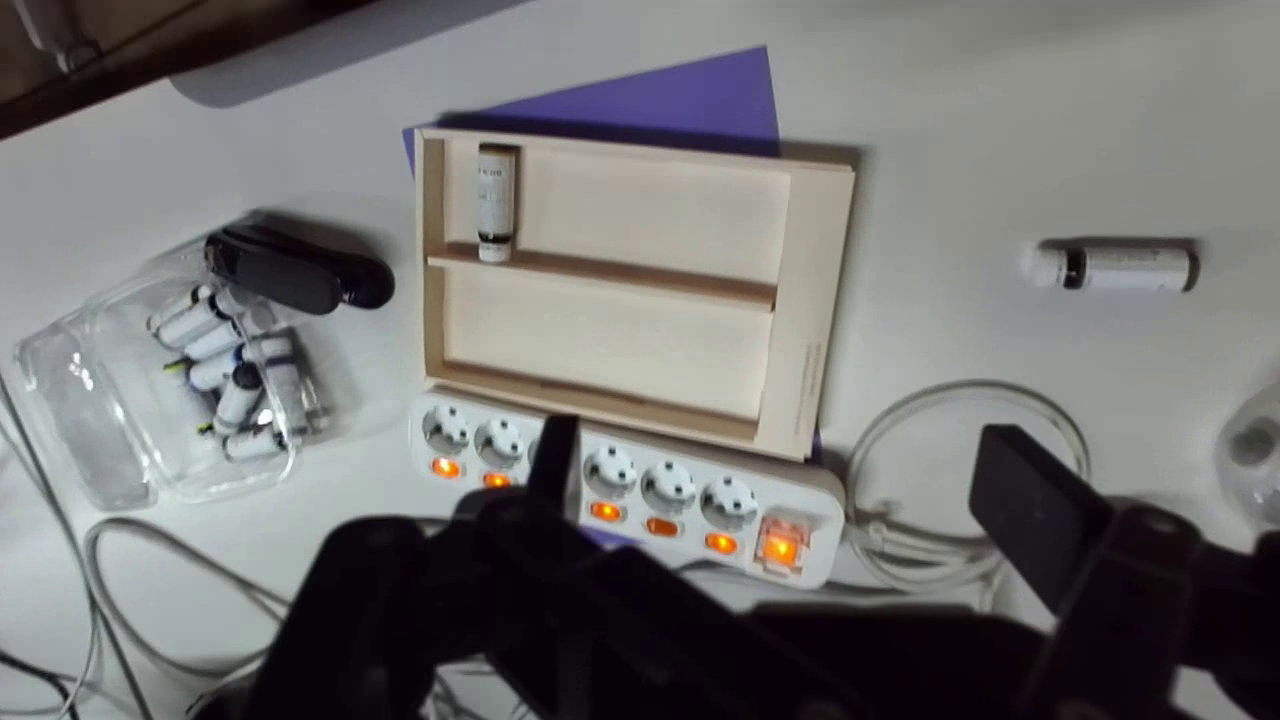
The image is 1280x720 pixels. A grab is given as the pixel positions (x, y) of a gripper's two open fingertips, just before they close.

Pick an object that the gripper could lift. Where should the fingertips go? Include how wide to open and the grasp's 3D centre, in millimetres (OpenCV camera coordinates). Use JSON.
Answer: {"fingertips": [[1107, 304], [1121, 227]], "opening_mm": 45, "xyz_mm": [270, -56, 423]}

